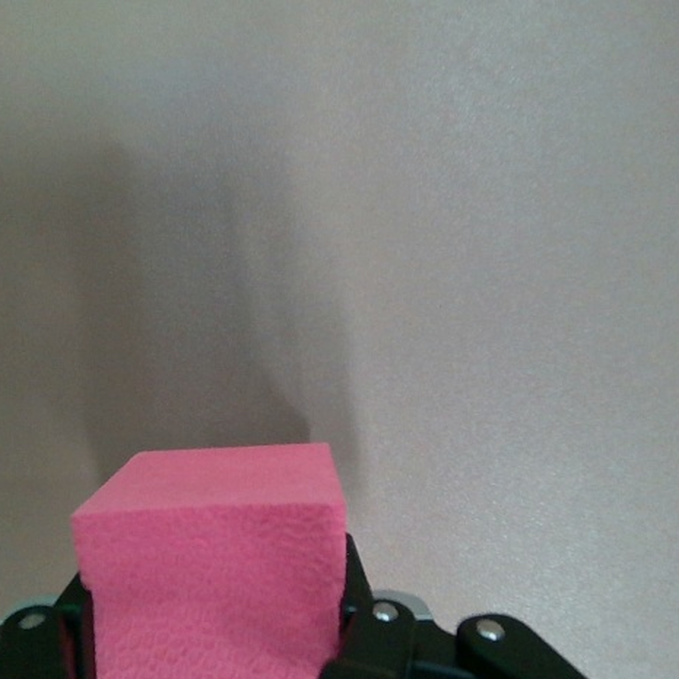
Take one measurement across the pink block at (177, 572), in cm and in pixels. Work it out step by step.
Actual size ≈ 5.6 cm
Endpoints: (81, 572), (343, 572)
Size in the image = 343 - 81 = 262 px
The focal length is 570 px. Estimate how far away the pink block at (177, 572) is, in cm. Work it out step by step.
Distance from the camera = focal length * actual size / size in the image = 570 * 5.6 / 262 = 12.2 cm
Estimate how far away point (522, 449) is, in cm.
18.9
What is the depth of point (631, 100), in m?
0.189
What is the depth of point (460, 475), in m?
0.192
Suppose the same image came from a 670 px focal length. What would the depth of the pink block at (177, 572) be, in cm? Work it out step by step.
Distance from the camera = focal length * actual size / size in the image = 670 * 5.6 / 262 = 14.3 cm
